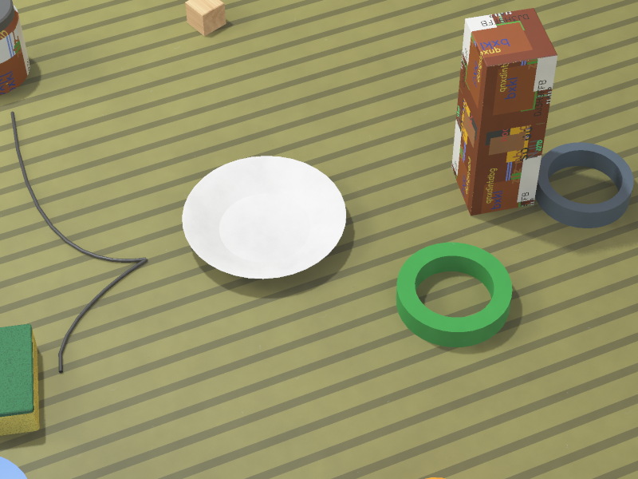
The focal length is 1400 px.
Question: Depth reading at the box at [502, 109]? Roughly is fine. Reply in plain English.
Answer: Relative to the camera, the box at [502, 109] sits at a depth of 4 feet.

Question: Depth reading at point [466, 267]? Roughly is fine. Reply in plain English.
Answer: Relative to the camera, point [466, 267] sits at a depth of 5 feet.

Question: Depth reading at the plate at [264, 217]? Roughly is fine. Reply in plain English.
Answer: Relative to the camera, the plate at [264, 217] sits at a depth of 5 feet.

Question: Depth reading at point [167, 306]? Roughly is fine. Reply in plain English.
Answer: Relative to the camera, point [167, 306] sits at a depth of 4 feet.

